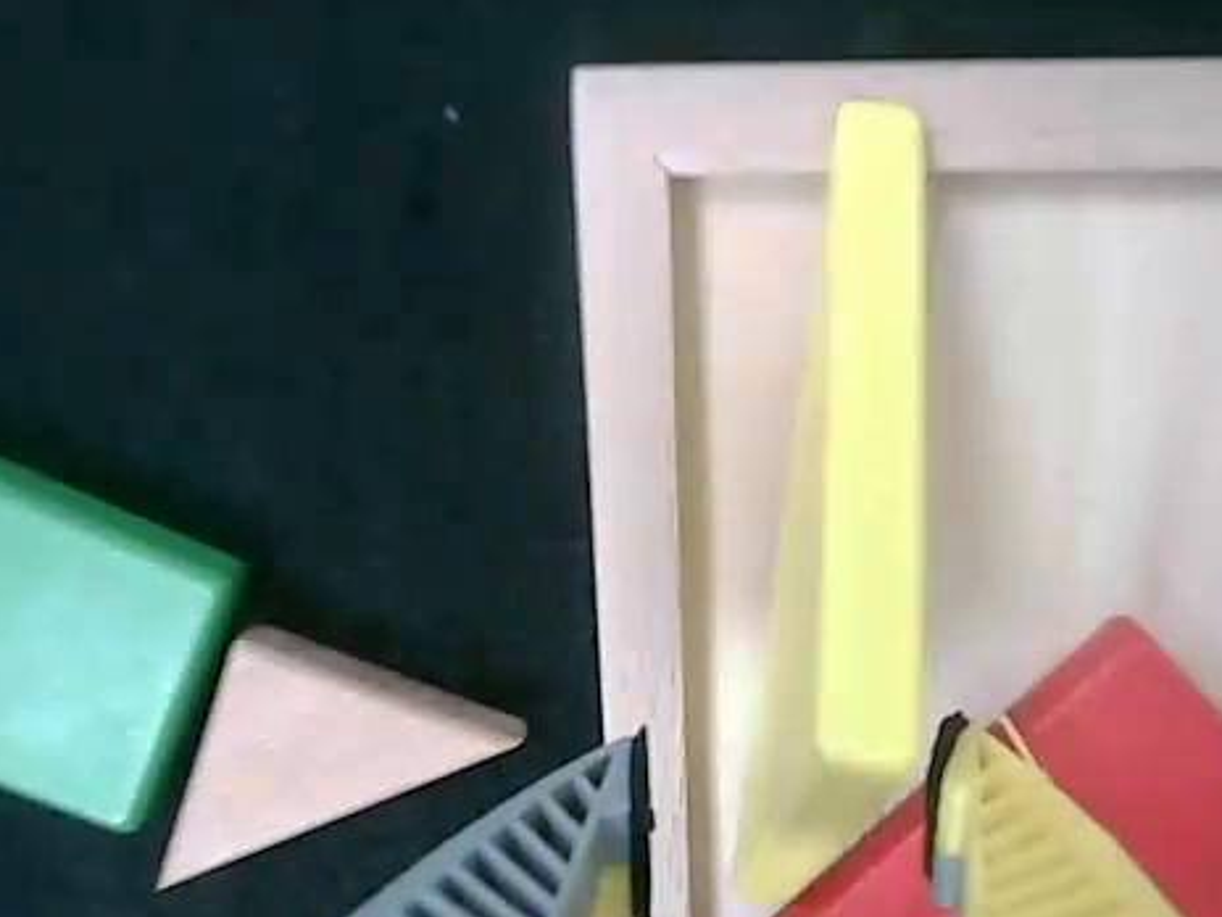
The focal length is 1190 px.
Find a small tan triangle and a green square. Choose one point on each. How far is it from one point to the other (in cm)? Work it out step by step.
Small tan triangle: pixel (319, 733), depth ~ 14.7 cm
Green square: pixel (61, 623), depth ~ 13.8 cm
Offset in the image plane ~ 3.0 cm
Depth offset = 14.7 - 13.8 = 0.9 cm
Straight-line distance = sqrt(offset in the image plane**2 + depth offset**2) = sqrt(3.0**2 + 0.9**2) = 3.1 cm
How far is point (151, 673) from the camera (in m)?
0.140
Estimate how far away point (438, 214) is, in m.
0.136
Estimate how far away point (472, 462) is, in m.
0.143
